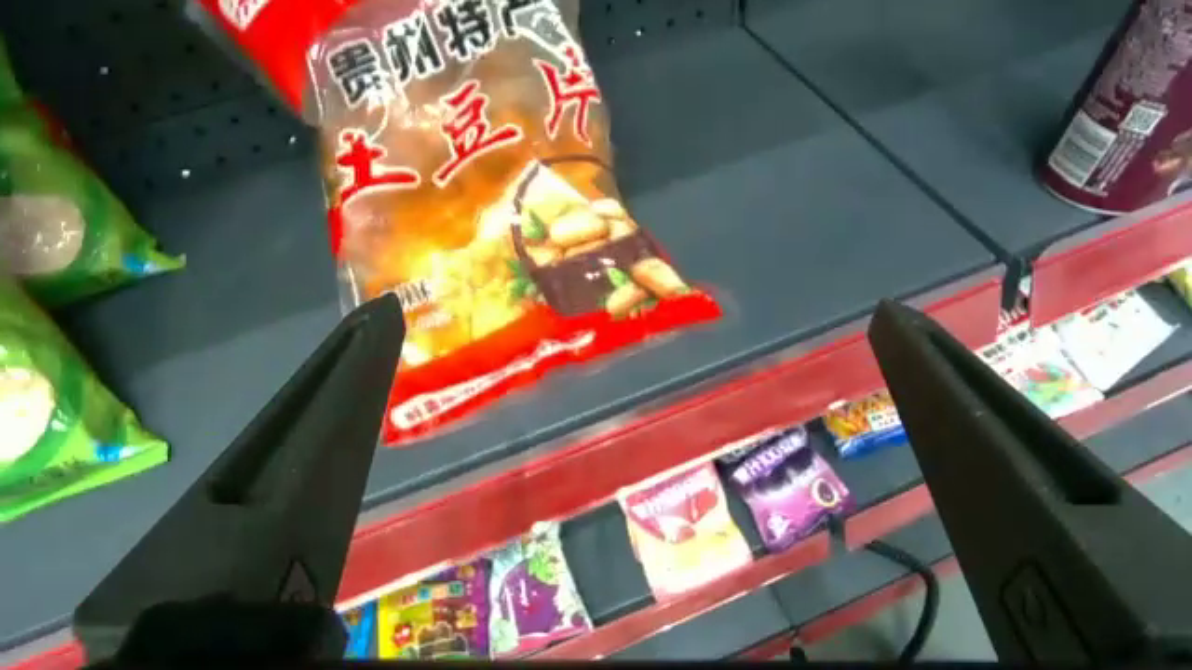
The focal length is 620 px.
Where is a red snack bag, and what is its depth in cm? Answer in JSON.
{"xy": [444, 90], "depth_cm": 29.8}
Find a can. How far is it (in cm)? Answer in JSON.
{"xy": [1114, 168], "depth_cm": 32.2}
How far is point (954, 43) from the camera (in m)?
0.442
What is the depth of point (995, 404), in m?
0.095
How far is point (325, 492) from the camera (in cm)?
9.2
